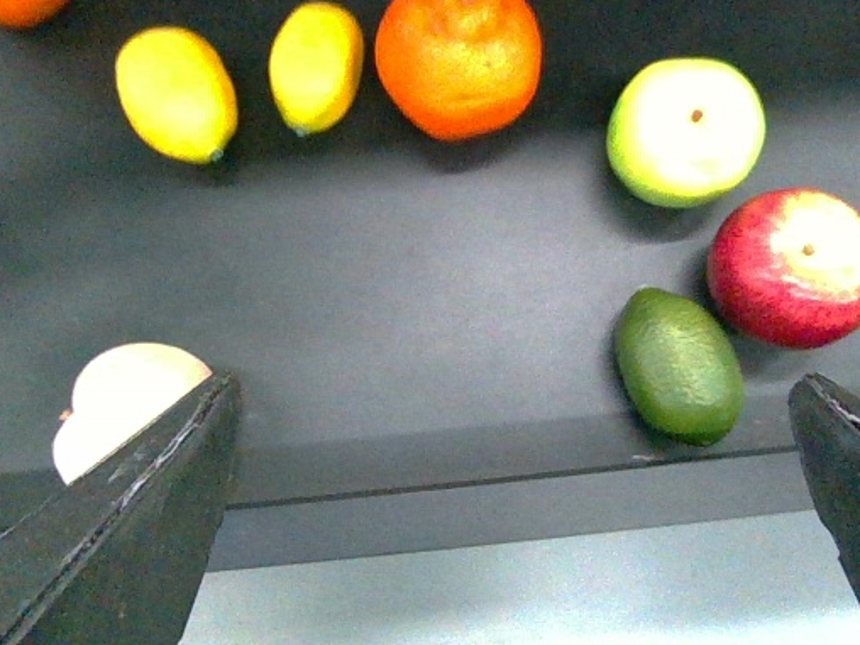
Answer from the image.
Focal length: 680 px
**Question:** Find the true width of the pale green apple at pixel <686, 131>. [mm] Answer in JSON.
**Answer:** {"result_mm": 86}

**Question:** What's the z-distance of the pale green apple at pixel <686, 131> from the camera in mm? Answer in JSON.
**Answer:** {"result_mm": 362}

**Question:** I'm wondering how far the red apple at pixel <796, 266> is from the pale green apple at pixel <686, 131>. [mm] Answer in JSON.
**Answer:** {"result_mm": 90}

